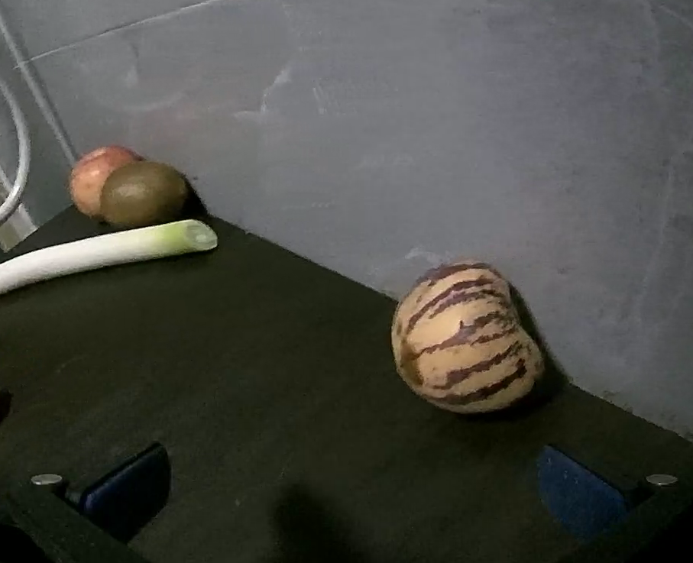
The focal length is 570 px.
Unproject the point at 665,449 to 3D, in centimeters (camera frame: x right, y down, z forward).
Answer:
(10.4, 5.4, 16.1)

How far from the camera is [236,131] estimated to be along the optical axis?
290 mm

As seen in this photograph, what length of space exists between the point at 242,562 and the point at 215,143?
0.752ft

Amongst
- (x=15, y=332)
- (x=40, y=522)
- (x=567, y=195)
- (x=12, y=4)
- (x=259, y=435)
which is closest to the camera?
(x=40, y=522)

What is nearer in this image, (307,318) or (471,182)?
(471,182)

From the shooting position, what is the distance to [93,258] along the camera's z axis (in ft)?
1.19

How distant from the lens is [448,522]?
6.63 inches

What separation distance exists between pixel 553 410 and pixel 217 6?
21.5cm

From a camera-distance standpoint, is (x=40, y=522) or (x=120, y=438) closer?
(x=40, y=522)

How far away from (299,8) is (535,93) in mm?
96

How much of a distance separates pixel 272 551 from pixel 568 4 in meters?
0.18

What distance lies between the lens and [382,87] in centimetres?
18.6

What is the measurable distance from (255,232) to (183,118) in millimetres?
84

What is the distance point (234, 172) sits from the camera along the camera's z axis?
32.3cm

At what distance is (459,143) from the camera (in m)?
0.18

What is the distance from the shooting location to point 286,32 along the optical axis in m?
0.20

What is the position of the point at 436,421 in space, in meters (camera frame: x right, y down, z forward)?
(0.033, 0.050, 0.202)

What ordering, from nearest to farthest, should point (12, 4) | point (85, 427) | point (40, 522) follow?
point (40, 522) < point (85, 427) < point (12, 4)

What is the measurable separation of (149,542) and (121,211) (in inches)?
9.64

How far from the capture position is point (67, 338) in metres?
0.32

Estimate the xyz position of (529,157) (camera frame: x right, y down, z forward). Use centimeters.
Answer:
(5.3, -3.6, 15.7)

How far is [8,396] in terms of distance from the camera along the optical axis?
29.5 centimetres

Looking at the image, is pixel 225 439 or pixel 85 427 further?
pixel 85 427
